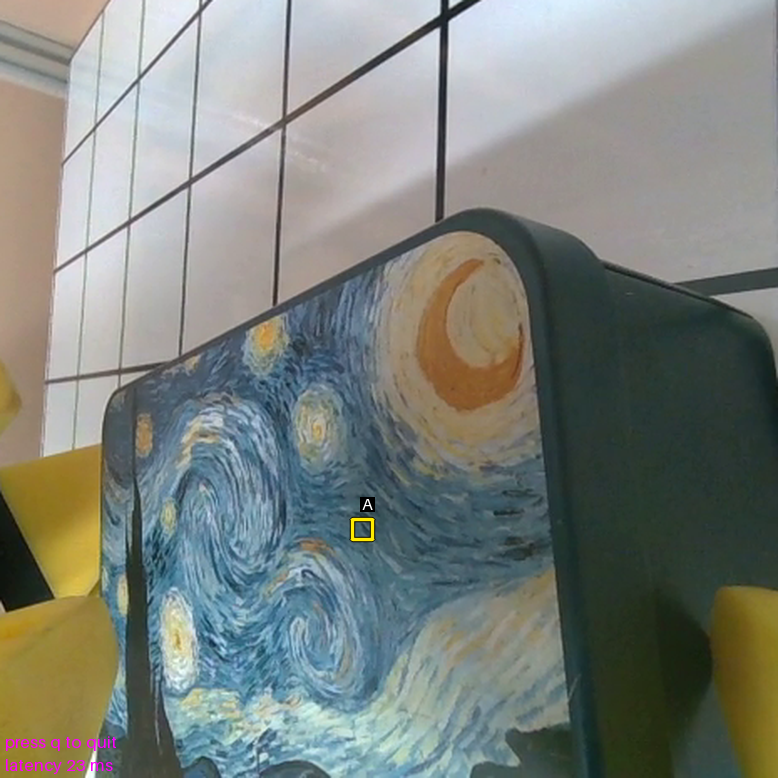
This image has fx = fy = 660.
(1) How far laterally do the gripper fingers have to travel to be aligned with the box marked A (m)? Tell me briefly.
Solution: 0.007 m left, more or less.
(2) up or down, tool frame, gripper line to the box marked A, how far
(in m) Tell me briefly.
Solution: Move 0.007 m up.
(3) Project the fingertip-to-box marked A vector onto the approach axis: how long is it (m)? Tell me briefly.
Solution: The box marked A: 0.013 m.
